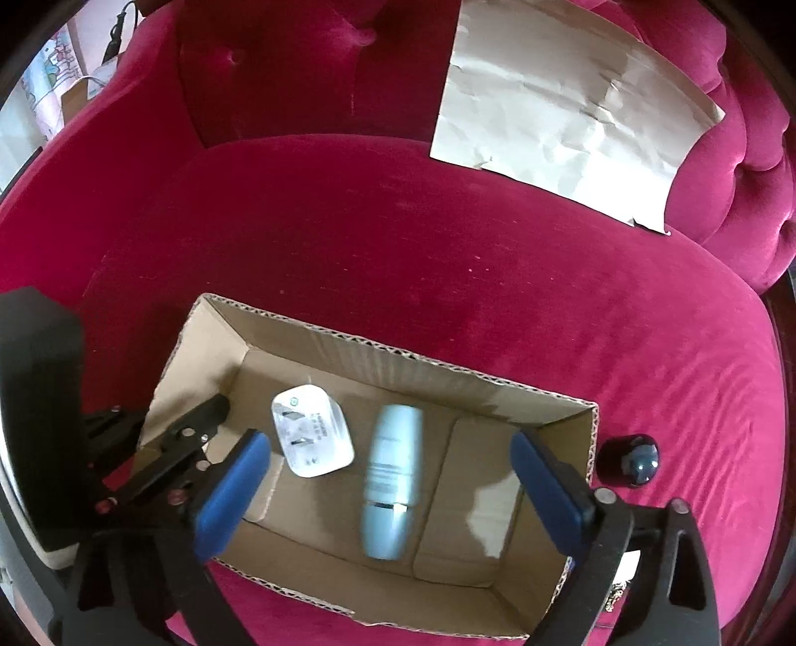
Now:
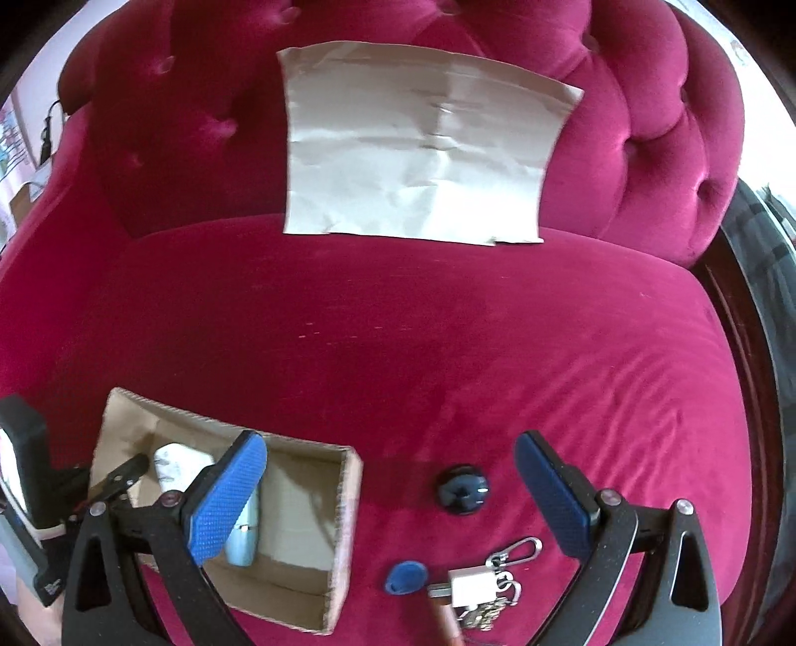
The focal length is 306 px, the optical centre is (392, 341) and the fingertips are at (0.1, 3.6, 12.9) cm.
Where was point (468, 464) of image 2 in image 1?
[640, 435]
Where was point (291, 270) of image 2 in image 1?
[446, 196]
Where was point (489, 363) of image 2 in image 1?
[643, 338]
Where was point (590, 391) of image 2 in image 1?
[705, 385]
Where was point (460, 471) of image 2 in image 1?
[639, 441]
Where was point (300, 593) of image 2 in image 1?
[450, 587]
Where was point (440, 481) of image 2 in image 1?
[621, 450]
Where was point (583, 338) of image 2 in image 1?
[702, 335]
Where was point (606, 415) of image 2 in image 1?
[712, 410]
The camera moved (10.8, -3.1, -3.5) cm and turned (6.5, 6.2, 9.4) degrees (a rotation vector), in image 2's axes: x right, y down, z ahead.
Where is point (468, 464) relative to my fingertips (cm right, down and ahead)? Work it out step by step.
In image 1: (640, 435)
Lens distortion: too large to triangulate
Depth ≈ 19.5 cm
Right of the camera ≈ 5.2 cm
Down from the camera ≈ 8.5 cm
Offset = (right, down, depth) − fingertips = (5.2, 8.5, 19.5) − (0.1, 3.6, 12.9) = (5.1, 4.9, 6.6) cm
Would the fingertips close on that exact spot? no
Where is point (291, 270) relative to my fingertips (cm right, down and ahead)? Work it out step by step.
In image 1: (446, 196)
Lens distortion: too large to triangulate
Depth ≈ 30.7 cm
Right of the camera ≈ -10.8 cm
Down from the camera ≈ -7.7 cm
Offset = (right, down, depth) − fingertips = (-10.8, -7.7, 30.7) − (0.1, 3.6, 12.9) = (-10.9, -11.3, 17.8) cm
Would the fingertips close on that exact spot? no
